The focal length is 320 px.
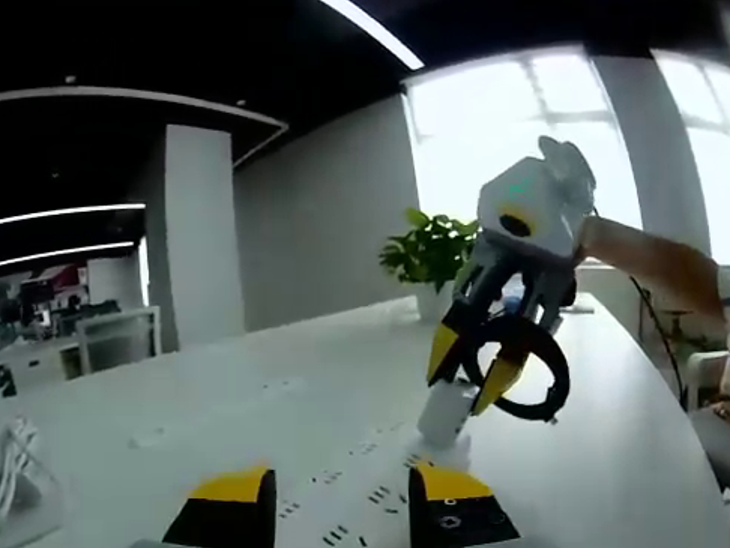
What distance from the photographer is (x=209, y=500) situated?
65 mm

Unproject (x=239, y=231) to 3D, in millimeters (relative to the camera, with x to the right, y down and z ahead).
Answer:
(-1575, -570, 3787)

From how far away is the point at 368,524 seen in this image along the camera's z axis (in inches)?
5.37

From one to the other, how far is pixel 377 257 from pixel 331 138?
1280 mm

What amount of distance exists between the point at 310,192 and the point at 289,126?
0.789 metres

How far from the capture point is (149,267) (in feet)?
8.276

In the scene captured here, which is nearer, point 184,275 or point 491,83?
point 491,83

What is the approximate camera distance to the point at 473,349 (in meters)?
0.240

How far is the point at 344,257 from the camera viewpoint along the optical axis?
9.524 feet

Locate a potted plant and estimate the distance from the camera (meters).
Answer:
(428, 251), 0.926 meters

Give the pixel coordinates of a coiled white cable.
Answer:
(2, 475)

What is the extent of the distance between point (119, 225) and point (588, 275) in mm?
6136

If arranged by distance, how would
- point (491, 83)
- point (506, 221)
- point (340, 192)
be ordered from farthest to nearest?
point (340, 192) → point (491, 83) → point (506, 221)

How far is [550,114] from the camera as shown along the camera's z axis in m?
1.813

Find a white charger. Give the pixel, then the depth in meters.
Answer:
(443, 416), 0.222 meters

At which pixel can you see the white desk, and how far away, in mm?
[214,410], 376 mm

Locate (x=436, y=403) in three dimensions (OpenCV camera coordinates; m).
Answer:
(0.058, 0.099, 0.229)

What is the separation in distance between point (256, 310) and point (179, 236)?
5.136 ft

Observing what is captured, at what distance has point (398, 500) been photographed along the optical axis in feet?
0.519

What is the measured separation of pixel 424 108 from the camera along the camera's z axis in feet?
7.907

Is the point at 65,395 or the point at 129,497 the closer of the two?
the point at 129,497
